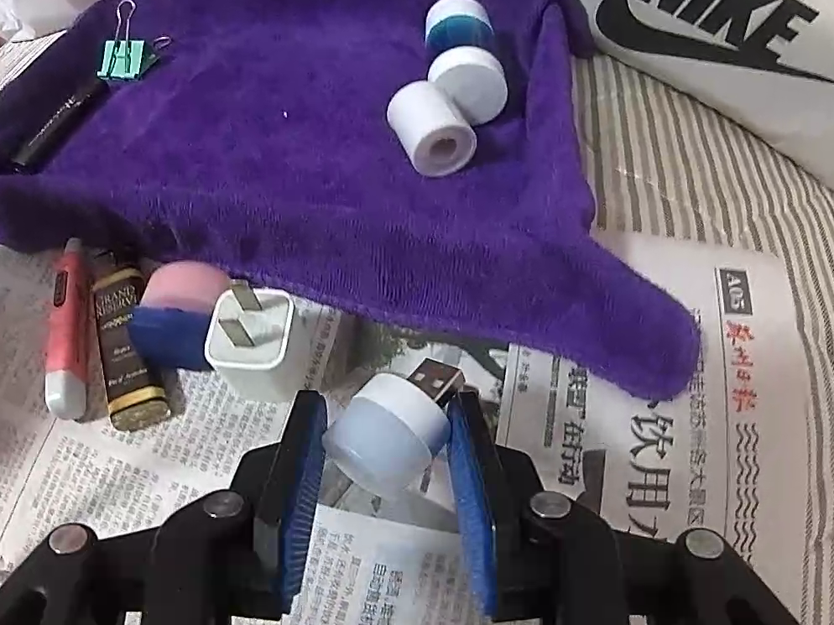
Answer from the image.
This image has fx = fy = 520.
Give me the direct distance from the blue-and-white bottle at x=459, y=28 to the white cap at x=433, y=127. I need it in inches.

2.9 in

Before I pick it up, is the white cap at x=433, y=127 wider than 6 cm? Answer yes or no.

no

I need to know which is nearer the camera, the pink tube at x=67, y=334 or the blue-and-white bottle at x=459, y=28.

the pink tube

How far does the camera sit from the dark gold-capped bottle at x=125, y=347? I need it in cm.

17.1 cm

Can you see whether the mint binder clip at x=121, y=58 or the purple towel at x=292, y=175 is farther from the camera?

the mint binder clip

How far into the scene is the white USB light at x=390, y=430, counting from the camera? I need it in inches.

4.3 in

